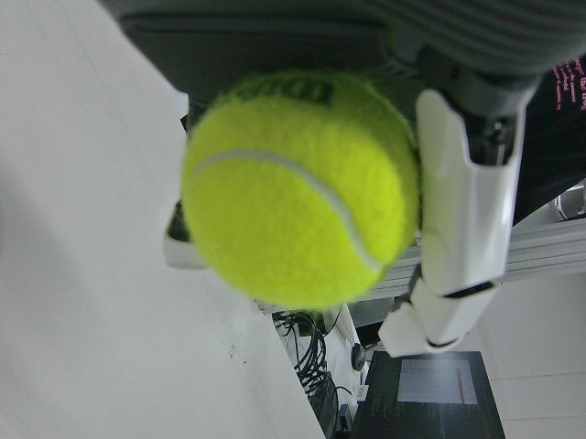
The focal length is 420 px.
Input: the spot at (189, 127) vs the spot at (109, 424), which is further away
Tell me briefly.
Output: The spot at (109, 424).
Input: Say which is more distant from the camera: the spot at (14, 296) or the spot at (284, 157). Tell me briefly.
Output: Looks like the spot at (14, 296).
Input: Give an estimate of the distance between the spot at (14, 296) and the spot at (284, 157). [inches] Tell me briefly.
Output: They're about 12.1 inches apart.
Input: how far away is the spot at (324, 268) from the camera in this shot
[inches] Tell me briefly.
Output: 3.5 inches or so.
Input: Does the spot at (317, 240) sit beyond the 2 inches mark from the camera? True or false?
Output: true
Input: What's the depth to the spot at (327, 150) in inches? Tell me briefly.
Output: The camera is 3.2 inches from the spot at (327, 150).
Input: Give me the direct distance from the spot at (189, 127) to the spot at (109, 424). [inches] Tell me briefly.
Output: About 13.6 inches apart.
